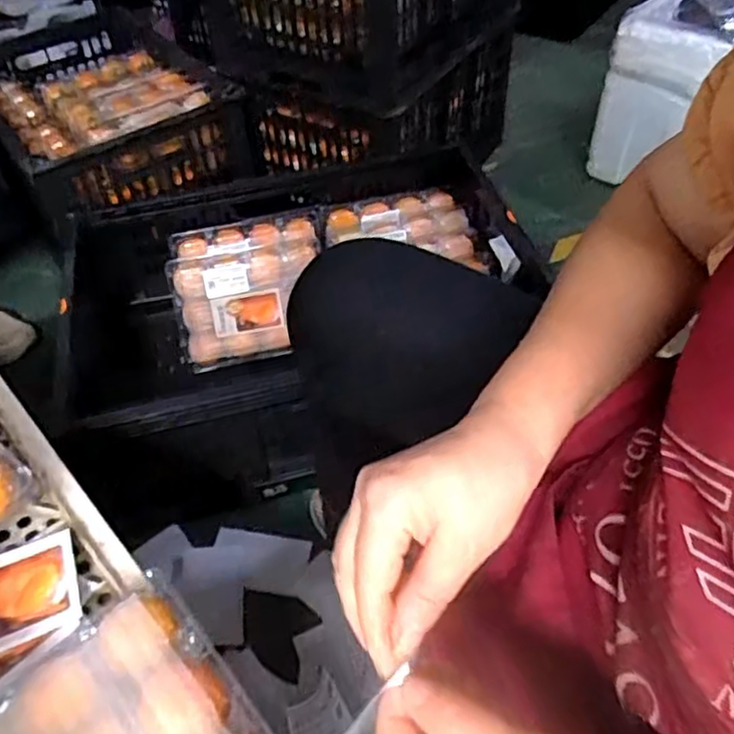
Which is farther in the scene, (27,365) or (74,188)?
(27,365)

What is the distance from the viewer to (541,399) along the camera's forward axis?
12.92 inches

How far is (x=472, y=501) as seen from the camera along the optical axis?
1.003 ft

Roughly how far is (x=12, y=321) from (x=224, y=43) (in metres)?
0.545

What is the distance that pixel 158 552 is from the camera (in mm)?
854

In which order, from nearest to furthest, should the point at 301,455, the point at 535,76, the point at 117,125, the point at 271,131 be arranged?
the point at 301,455, the point at 117,125, the point at 271,131, the point at 535,76

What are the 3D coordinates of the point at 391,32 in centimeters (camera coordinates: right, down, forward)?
(3.6, -48.9, 94.3)

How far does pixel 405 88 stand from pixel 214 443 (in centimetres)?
61.0

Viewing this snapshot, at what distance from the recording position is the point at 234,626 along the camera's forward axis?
0.774 m

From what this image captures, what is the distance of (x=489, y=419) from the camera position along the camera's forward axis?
32.6cm

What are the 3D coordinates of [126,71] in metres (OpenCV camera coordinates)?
(-0.400, -0.492, 1.076)

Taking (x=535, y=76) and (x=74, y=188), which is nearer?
(x=74, y=188)

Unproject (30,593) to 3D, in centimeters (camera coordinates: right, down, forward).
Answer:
(-23.5, 15.7, 48.6)

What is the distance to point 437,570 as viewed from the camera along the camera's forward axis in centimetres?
30.5

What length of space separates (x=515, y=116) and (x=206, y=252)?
0.790 meters

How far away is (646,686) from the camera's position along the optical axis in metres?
0.334

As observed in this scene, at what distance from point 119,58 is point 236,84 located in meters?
0.249

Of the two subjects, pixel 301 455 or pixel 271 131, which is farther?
pixel 271 131

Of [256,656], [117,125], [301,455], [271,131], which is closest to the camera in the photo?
[256,656]

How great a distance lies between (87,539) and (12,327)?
64.0cm

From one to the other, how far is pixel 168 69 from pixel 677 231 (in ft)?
3.129

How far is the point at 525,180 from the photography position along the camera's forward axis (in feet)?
4.143

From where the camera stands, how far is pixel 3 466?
48.0 cm
